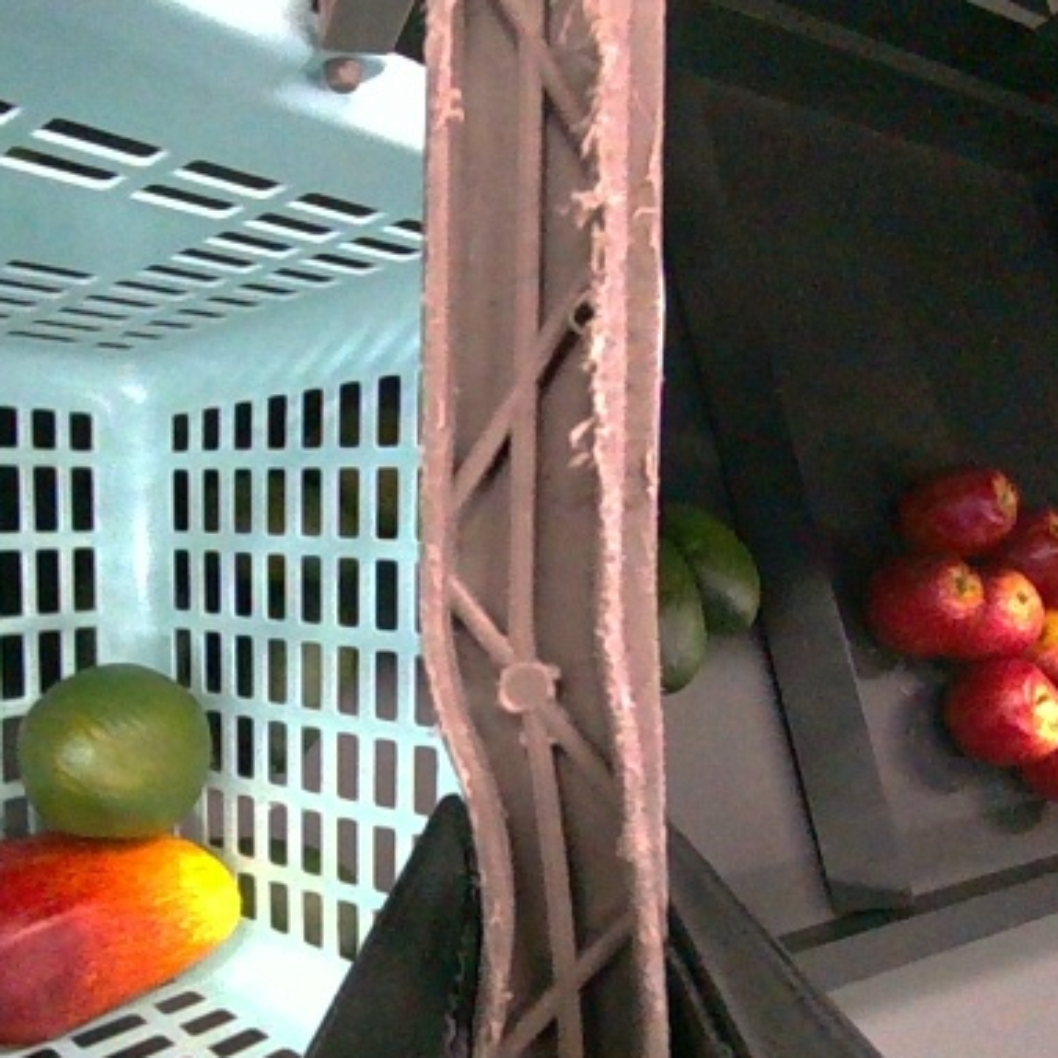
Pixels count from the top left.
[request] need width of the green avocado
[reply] Around 2.3 inches
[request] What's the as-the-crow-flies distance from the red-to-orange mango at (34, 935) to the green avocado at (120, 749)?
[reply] Around 2.2 inches
